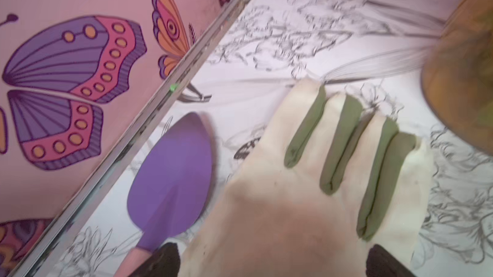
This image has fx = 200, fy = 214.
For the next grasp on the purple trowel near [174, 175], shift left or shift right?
left
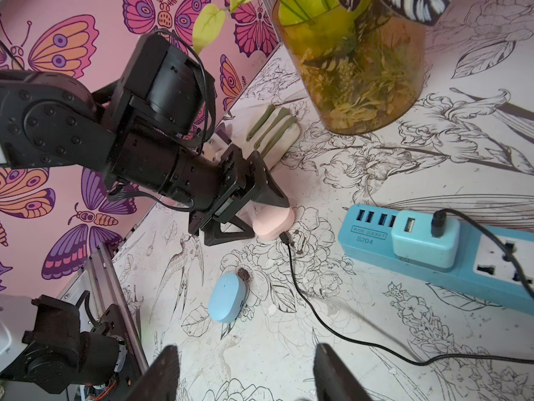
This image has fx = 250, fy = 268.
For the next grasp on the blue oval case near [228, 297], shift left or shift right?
left
